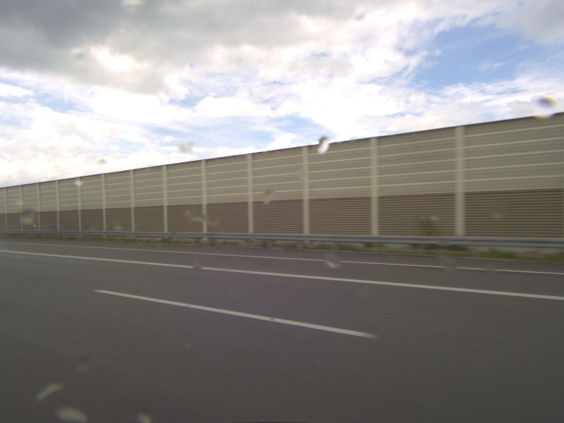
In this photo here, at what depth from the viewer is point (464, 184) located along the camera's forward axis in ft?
54.5

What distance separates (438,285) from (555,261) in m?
8.01

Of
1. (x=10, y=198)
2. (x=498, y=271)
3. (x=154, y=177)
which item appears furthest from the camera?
(x=10, y=198)

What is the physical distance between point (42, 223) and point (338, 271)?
37945 mm

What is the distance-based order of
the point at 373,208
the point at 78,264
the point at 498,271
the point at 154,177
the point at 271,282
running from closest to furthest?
the point at 271,282, the point at 498,271, the point at 78,264, the point at 373,208, the point at 154,177

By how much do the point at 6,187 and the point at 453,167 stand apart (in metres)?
47.9

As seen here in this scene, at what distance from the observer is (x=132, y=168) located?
28540 mm

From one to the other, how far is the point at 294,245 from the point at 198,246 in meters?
5.67

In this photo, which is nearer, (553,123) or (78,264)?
(78,264)

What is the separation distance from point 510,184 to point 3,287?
1862cm

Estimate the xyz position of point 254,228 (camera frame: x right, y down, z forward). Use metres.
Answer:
(-1.77, 1.06, 22.33)

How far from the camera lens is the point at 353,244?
19.1m

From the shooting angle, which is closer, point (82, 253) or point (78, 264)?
point (78, 264)

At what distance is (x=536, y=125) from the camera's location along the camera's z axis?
601 inches

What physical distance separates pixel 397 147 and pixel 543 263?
837 cm

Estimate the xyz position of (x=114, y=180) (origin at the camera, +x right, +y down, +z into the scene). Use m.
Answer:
(-14.81, -2.64, 30.07)

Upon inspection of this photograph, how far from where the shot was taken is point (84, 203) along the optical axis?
3254 cm

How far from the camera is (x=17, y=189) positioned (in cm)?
3962

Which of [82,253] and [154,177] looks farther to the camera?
[154,177]

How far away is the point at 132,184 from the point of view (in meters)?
28.7

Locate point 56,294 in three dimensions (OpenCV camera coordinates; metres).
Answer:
(-4.63, 1.65, 6.91)

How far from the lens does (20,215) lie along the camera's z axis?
38.9 m

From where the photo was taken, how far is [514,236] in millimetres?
15517
